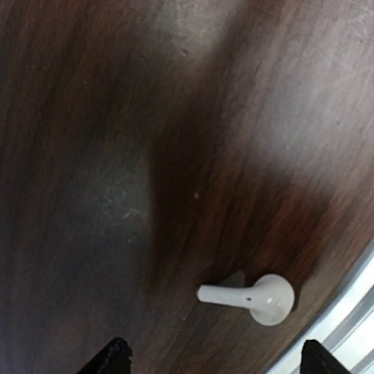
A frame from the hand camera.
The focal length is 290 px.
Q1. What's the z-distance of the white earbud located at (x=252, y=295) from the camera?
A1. 3.6 inches.

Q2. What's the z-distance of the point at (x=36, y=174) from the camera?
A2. 3.6 inches.

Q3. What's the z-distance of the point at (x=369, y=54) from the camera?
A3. 2.6 inches.

